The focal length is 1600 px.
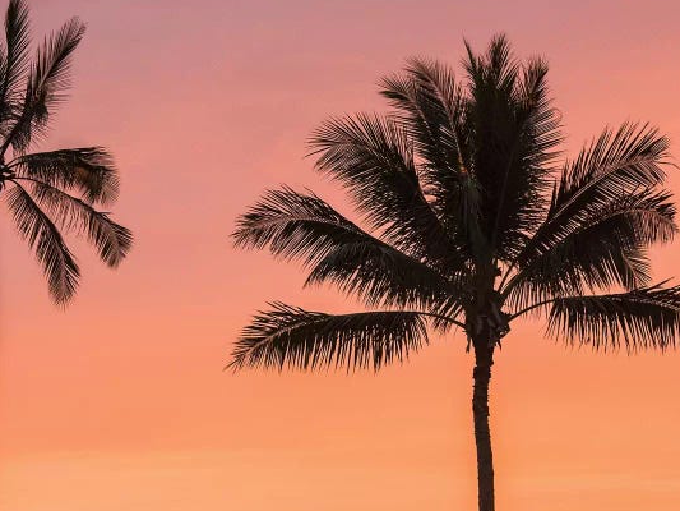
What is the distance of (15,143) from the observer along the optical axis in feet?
135

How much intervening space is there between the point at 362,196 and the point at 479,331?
389cm

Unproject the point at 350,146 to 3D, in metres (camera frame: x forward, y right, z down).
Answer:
(34.73, 0.22, -2.36)

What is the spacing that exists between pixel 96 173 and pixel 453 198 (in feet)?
37.7

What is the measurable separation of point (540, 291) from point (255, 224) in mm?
6282

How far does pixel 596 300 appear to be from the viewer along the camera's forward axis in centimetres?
3420

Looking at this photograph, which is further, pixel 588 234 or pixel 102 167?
pixel 102 167

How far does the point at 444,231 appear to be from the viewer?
34.6m

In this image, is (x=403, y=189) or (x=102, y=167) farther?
(x=102, y=167)

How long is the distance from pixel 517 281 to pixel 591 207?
2217mm

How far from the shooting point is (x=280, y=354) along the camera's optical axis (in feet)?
113

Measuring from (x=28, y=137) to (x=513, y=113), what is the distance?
13368 mm

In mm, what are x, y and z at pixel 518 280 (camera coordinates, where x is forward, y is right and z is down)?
(34376, 3810, 531)

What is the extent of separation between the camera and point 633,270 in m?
35.0

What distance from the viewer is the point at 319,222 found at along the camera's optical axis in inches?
1355

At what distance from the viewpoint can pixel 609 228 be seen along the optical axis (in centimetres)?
3391

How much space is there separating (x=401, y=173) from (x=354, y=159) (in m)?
1.08

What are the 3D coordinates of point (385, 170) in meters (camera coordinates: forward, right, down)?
(34.68, 0.99, -1.83)

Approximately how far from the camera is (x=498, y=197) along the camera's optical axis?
34721 mm

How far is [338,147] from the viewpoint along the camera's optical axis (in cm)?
3475

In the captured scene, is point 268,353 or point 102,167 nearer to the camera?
point 268,353
